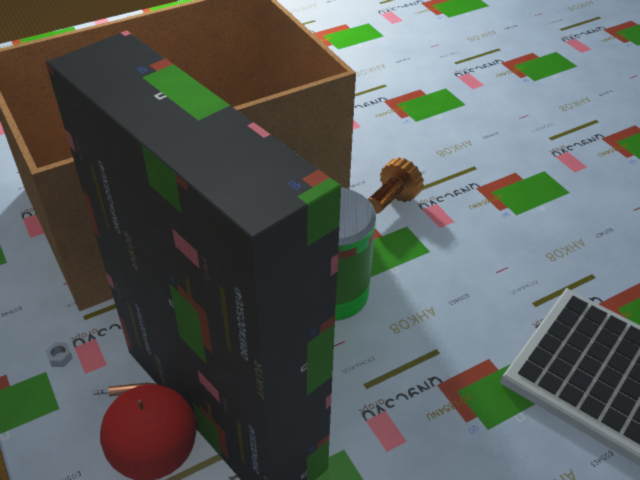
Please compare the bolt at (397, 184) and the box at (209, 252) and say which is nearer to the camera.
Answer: The box.
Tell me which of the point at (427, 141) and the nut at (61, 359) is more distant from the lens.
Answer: The point at (427, 141).
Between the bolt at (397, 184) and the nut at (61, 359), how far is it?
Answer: 14.8 in.
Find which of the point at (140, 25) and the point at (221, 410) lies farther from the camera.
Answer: The point at (140, 25).
